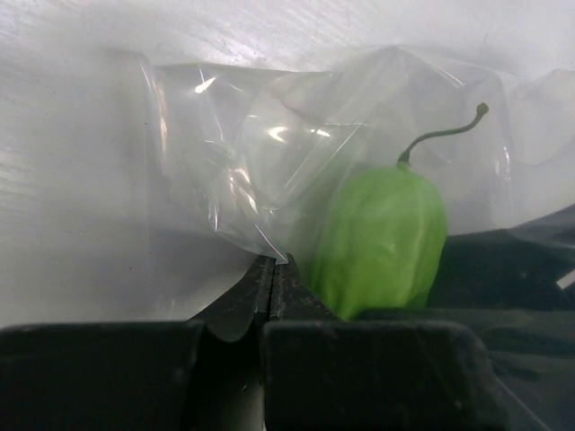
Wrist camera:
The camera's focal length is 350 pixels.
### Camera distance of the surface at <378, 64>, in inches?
That's 5.4 in.

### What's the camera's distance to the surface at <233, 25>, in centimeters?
The depth is 10.6 cm.

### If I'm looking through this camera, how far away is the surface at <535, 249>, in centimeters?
Its depth is about 15.5 cm.

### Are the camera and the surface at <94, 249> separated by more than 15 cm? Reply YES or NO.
NO

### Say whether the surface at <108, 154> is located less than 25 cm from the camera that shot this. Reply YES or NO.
YES

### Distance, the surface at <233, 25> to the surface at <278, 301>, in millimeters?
Close to 83 mm.

